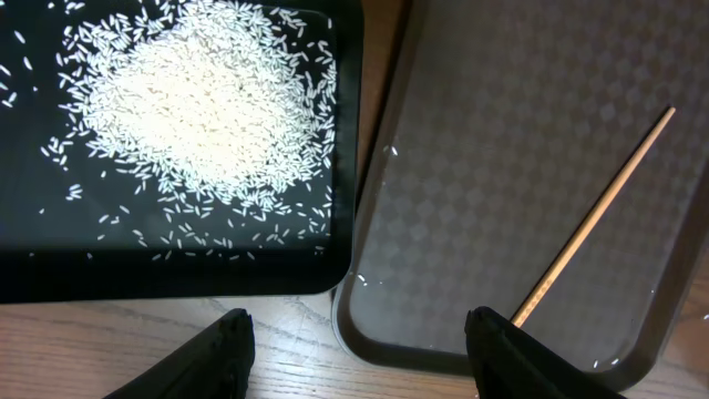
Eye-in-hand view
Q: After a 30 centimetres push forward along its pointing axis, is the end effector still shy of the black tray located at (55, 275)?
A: no
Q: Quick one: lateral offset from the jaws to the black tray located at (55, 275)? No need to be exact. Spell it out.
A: left nineteen centimetres
